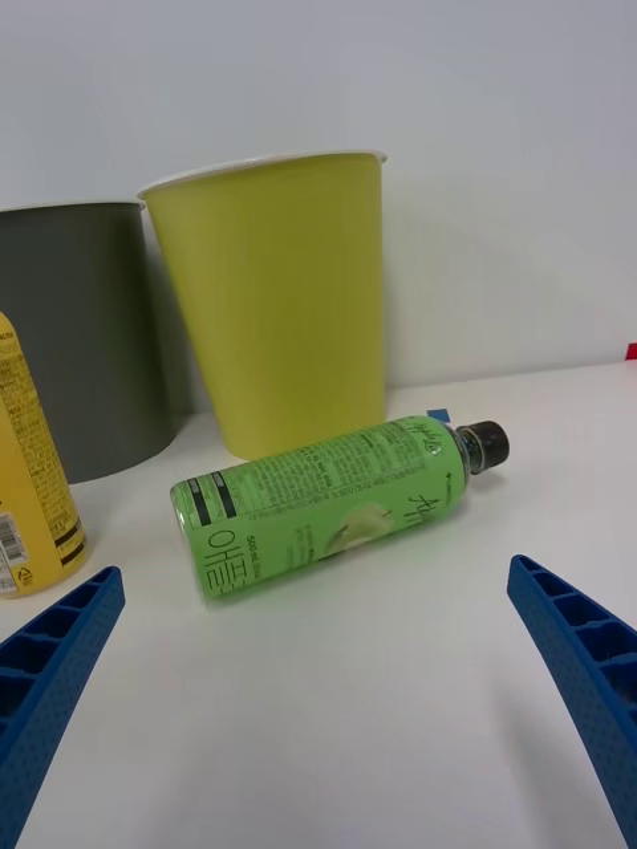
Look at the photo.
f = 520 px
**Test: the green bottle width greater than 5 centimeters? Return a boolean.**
True

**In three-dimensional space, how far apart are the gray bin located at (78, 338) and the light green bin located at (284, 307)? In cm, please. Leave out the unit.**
17.6

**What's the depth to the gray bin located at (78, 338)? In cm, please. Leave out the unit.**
42.6

